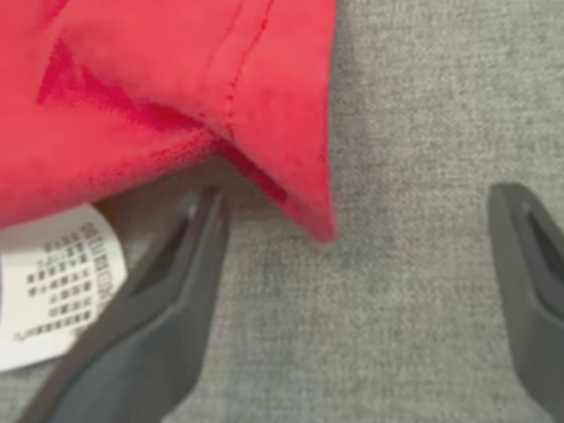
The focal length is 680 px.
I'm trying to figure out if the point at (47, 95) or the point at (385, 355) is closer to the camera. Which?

The point at (385, 355)

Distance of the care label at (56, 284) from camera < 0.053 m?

No

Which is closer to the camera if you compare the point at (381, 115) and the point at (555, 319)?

The point at (555, 319)

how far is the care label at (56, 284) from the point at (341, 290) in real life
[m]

0.052 m

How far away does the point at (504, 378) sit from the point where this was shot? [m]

0.094 m

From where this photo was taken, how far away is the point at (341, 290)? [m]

0.106 m

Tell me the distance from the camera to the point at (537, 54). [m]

0.111 m

